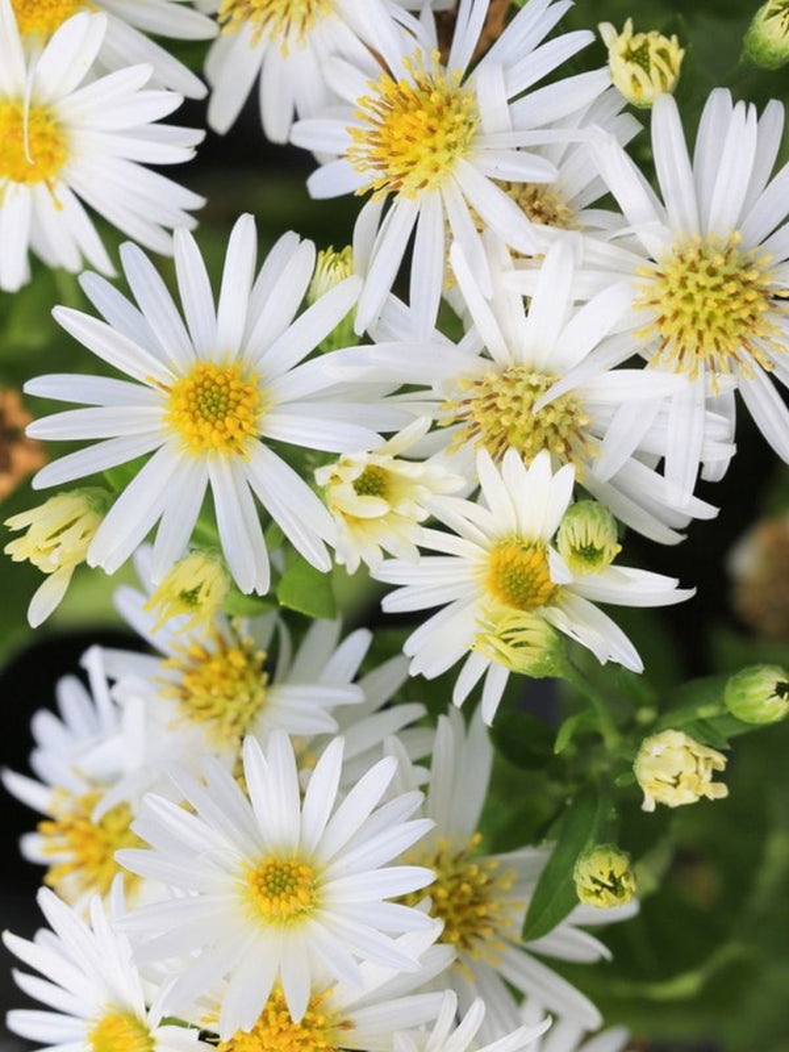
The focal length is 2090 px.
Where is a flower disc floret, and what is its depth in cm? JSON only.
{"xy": [413, 129], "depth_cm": 15.9}
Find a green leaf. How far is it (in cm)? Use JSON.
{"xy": [563, 865], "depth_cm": 16.0}
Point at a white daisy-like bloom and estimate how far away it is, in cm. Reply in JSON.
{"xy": [209, 403], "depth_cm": 15.9}
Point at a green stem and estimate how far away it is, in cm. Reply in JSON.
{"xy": [596, 705], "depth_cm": 16.3}
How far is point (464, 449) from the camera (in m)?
0.16
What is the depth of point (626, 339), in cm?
15.8
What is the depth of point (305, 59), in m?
0.17
